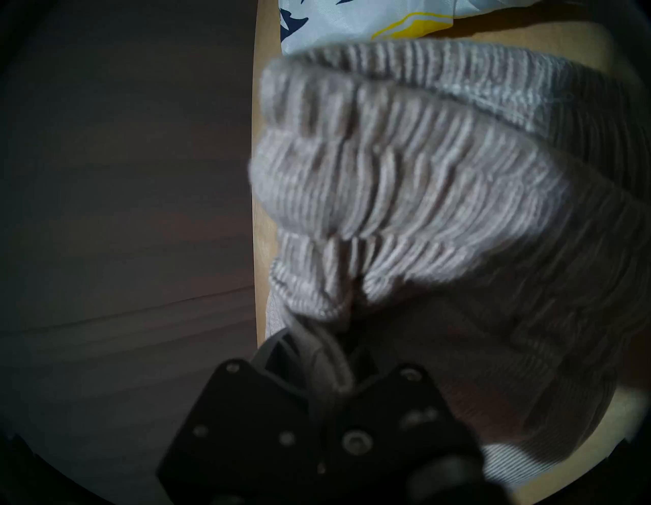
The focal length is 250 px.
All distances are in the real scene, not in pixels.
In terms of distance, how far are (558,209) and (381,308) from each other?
0.075 m

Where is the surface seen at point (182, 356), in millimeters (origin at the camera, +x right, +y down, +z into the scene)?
(-539, 411, 898)

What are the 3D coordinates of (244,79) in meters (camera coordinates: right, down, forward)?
(-0.234, -0.516, 0.689)

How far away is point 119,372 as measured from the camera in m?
0.768

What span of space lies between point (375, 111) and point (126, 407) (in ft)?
4.190

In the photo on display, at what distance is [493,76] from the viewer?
0.229 ft

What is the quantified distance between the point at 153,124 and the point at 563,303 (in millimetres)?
845

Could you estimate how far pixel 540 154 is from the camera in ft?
0.219

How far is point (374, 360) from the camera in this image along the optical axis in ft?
0.272

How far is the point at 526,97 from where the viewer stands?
0.224 feet

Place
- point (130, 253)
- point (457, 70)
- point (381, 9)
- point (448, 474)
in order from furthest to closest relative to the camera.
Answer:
point (130, 253), point (381, 9), point (457, 70), point (448, 474)

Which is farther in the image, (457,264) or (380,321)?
(380,321)

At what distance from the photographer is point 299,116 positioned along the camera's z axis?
0.073 metres

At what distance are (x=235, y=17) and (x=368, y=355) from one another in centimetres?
91.5

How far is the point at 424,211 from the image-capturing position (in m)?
0.082

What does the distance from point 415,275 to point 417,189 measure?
0.114 feet

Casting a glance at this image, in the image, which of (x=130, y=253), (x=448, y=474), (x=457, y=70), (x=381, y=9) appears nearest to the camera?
(x=448, y=474)

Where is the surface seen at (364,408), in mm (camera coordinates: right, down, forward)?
(11, 41, 61)

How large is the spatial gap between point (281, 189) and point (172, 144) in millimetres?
760

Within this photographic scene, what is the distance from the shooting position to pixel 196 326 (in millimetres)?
894

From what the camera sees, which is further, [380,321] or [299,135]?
[380,321]

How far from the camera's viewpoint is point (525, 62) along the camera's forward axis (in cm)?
6.3

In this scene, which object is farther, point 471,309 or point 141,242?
point 141,242
